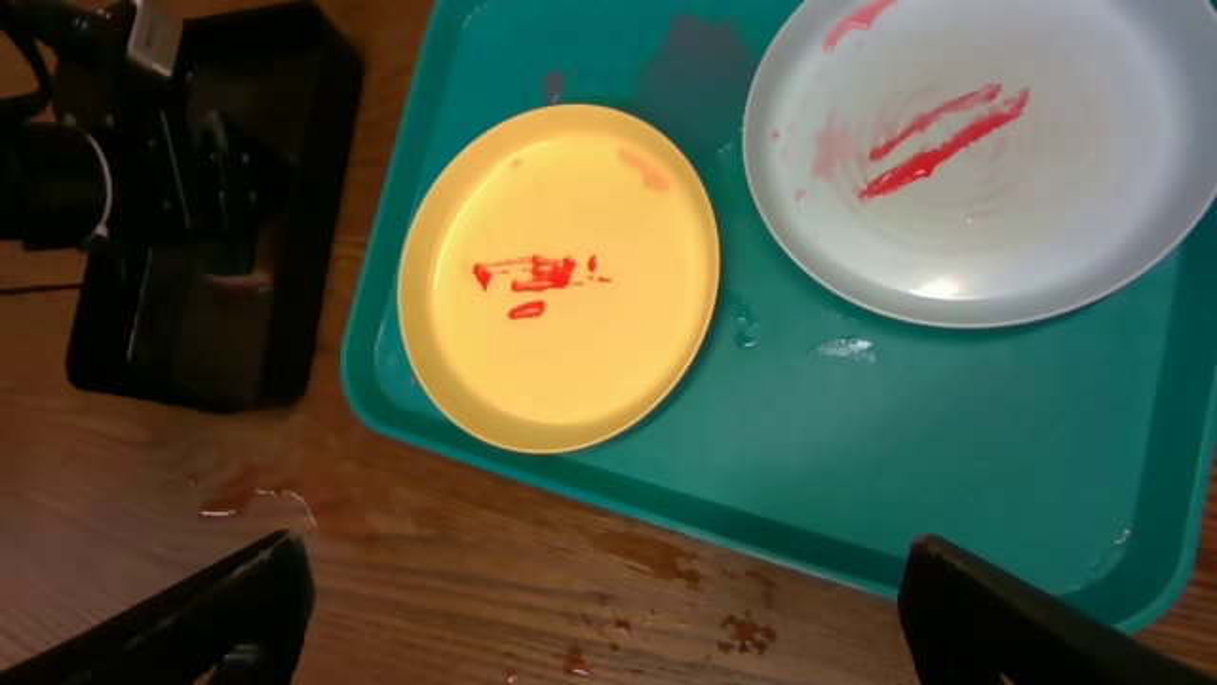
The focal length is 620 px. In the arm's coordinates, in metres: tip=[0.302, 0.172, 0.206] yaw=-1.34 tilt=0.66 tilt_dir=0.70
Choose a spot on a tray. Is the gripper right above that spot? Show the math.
Tray: pixel (913, 438)
Spot straight below the gripper: (753, 478)
Error right in the picture ≈ 0.070 m
Error up in the picture ≈ 0.019 m
Picture right, in the arm's axes = (cos(yaw), sin(yaw)) = (cos(-1.34), sin(-1.34)) = (0.229, -0.973)
Picture up, in the arm's axes = (-sin(yaw), cos(yaw)) = (0.973, 0.229)
Move = error right · picture right + error up · picture up = 0.070 · (0.229, -0.973) + 0.019 · (0.973, 0.229) = (0.035, -0.064) m
New position = tip + move = (0.302, 0.172) + (0.035, -0.064) = (0.337, 0.108) m
Distance to move = √(0.035² + (-0.064)²) = 0.073 m
Lined up (within 0.02 m)? 0.073 ≥ 0.02, so no
